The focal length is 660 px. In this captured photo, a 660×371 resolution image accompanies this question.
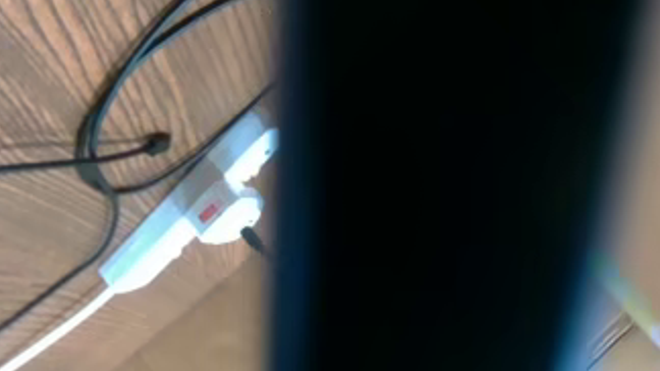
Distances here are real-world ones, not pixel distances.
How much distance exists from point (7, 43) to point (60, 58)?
33 mm

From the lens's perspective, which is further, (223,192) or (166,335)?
(166,335)

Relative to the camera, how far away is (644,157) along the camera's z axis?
2.445ft

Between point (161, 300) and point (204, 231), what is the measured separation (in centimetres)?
32.3

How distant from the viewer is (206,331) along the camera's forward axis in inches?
37.70

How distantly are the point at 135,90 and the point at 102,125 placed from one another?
0.094ft

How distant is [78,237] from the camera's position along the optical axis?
485mm

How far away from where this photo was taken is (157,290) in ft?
2.500

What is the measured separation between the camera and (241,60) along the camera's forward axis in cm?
44.4

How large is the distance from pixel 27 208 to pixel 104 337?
40.5 cm

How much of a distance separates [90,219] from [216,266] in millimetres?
396

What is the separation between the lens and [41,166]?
0.373 m

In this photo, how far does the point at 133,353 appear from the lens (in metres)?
0.931

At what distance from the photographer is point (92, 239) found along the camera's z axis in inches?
19.94

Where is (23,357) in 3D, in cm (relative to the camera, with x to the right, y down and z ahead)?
(-28.2, 15.8, 59.7)

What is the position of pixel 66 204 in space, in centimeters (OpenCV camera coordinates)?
(-17.2, 1.3, 43.1)

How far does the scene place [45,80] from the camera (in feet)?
1.043

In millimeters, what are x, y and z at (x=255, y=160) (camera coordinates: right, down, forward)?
(-60, -20, 532)

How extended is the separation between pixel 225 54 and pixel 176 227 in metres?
0.183
